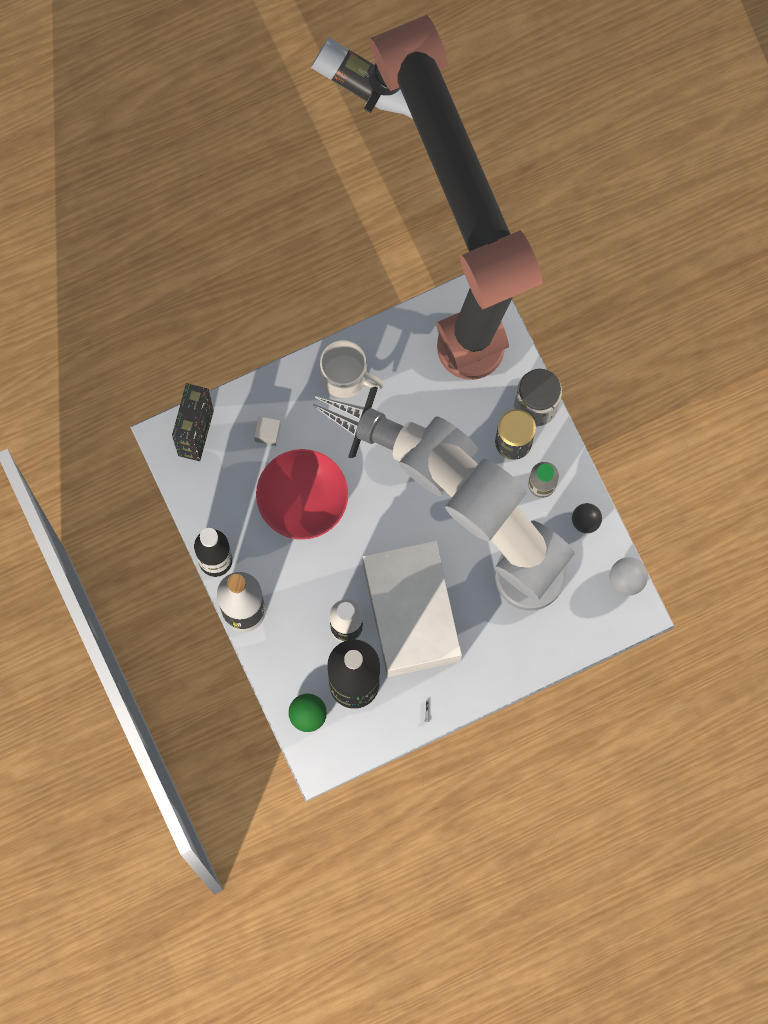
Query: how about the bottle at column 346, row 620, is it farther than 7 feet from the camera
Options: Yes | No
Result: Yes
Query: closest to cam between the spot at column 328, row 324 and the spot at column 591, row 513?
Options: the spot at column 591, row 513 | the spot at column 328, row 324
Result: the spot at column 591, row 513
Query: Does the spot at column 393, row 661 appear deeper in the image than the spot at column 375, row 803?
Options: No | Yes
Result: No
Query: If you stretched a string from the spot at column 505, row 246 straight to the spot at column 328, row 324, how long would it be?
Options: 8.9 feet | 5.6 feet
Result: 5.6 feet
